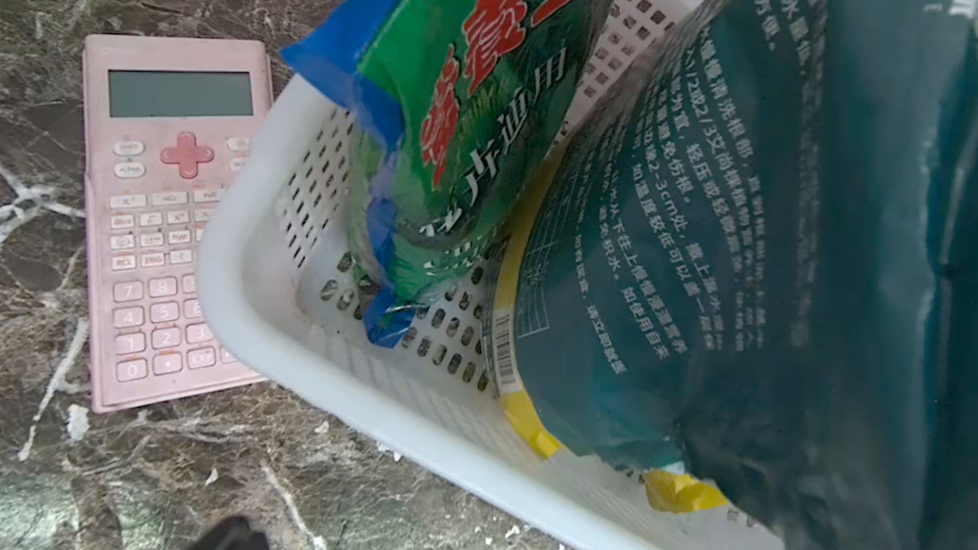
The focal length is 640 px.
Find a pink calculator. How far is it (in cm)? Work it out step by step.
Pixel: (178, 94)
Endpoints: (176, 38), (183, 395)
Size in the image = √((183 - 176)² + (395 - 38)²) = 357 px
Physical size ≈ 16.0 cm
Depth = focal length · physical size / size in the image = 640 · 16.0 / 357 = 28.7 cm
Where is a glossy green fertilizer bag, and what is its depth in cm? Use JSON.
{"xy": [455, 46], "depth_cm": 16.2}
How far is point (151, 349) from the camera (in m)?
0.276
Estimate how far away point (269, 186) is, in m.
0.234
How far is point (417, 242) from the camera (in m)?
0.231
